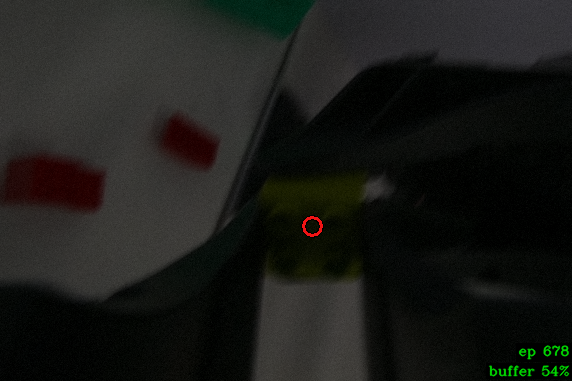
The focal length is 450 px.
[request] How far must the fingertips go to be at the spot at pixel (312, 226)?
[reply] Measured from the fingertips, the spot at pixel (312, 226) is 0.4 inches away.
